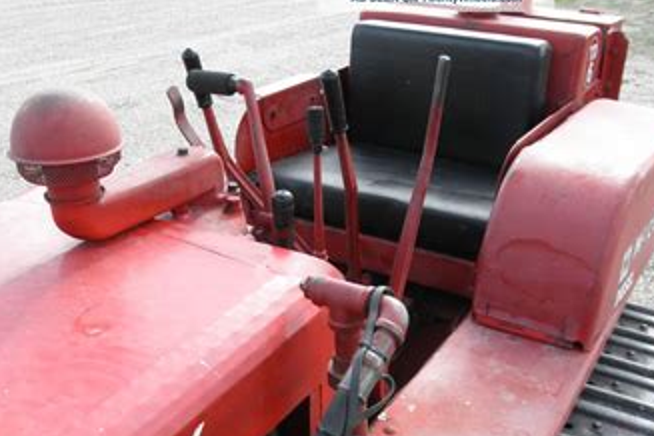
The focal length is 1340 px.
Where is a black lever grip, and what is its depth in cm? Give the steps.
Location: (335, 101)
Opposite edges: (327, 71), (343, 133)
Span in the image = √((343 − 327)² + (133 − 71)²) = 64 px
Real span ≈ 11.9 cm
Distance = focal length × real span ÷ span in the image = 1340 × 11.9 ÷ 64 = 249.2 cm
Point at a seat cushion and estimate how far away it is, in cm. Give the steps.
Location: (395, 193)
Opposite edges: (275, 173), (489, 215)
Span in the image = √((489 − 275)² + (215 − 173)²) = 218 px
Real span ≈ 48.9 cm
Distance = focal length × real span ÷ span in the image = 1340 × 48.9 ÷ 218 = 300.6 cm
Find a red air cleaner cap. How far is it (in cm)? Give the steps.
Location: (65, 131)
Opposite edges: (13, 135), (119, 127)
Span in the image = √((119 − 13)² + (135 − 127)²) = 106 px
Real span ≈ 15.6 cm
Distance = focal length × real span ÷ span in the image = 1340 × 15.6 ÷ 106 = 197.2 cm
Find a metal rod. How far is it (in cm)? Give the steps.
Location: (421, 181)
Opposite edges: (397, 295), (447, 57)
Span in the image = √((447 − 397)² + (295 − 57)²) = 243 px
Real span ≈ 45.5 cm
Distance = focal length × real span ÷ span in the image = 1340 × 45.5 ÷ 243 = 250.9 cm
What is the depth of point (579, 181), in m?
2.52
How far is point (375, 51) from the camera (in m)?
3.36
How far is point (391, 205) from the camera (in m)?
2.95
